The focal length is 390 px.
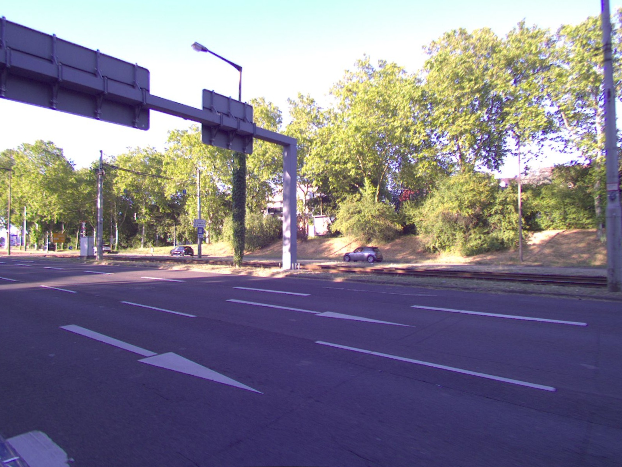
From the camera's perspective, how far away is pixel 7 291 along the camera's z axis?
10420 millimetres

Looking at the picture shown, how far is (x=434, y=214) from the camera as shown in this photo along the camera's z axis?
126 ft

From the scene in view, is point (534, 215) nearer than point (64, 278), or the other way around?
point (64, 278)

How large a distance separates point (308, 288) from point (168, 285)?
171 inches

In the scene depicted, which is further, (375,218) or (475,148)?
(375,218)

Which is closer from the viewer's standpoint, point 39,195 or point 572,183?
point 572,183

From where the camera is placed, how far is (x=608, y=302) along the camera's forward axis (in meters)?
8.17

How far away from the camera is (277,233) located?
60532 millimetres

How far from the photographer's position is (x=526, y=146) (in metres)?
37.2

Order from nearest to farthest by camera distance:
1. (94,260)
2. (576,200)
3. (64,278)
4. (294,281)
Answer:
(294,281) < (64,278) < (94,260) < (576,200)

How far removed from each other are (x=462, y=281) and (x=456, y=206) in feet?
78.4

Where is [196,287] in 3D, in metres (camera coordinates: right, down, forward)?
(-3.33, 1.52, 11.04)

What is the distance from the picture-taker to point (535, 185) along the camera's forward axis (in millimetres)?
39800

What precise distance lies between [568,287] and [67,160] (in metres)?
82.0

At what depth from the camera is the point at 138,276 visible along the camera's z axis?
15162 millimetres

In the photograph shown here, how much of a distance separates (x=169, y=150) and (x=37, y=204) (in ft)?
93.4

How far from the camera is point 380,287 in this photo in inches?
431

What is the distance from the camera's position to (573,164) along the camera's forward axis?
3778 centimetres

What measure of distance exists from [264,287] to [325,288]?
1.80 meters

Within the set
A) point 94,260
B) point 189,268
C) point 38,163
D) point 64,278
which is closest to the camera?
point 64,278

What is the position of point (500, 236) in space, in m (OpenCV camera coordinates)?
(16.53, 0.24, 35.08)

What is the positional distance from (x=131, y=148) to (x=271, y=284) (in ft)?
240

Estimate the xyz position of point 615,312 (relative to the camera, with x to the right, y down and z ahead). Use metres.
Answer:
(5.38, 1.36, 7.22)
